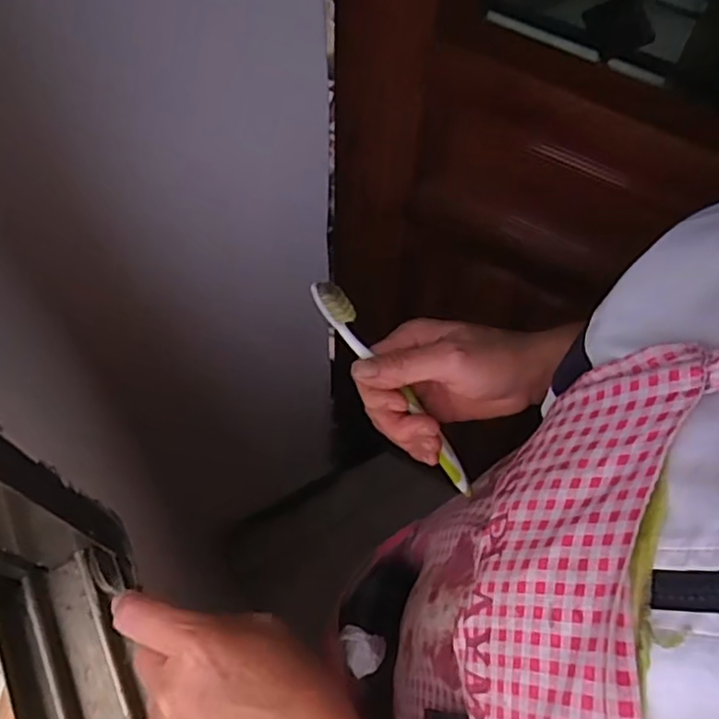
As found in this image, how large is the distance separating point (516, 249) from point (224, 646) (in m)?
0.540

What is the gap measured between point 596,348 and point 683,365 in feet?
0.174

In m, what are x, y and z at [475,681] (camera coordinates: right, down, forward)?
(0.048, 0.133, 0.272)

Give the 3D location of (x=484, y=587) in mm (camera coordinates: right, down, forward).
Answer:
(53, 98, 281)

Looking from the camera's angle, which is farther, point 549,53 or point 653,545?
point 549,53

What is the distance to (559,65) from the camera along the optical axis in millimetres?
510

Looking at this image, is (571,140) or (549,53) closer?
(549,53)

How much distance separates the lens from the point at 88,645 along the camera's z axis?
36.0cm

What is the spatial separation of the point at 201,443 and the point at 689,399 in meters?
1.054

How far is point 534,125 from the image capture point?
1.897 ft

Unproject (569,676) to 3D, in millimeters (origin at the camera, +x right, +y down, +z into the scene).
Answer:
(74, 111, 231)

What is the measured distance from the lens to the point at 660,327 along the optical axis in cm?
29.0

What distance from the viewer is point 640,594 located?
0.228 meters

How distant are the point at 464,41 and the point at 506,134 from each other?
99mm

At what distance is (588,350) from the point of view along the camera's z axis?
32.1 cm

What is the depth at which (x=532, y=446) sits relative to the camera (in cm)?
31.4

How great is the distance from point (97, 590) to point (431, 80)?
50.9 cm

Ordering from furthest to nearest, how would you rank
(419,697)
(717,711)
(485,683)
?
(419,697) > (485,683) > (717,711)

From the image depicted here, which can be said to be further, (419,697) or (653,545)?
(419,697)

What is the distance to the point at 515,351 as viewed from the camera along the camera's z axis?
0.391 m

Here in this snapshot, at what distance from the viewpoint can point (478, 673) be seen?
10.69 inches

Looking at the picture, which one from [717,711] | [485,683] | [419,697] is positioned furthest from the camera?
[419,697]

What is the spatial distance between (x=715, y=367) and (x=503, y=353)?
146mm
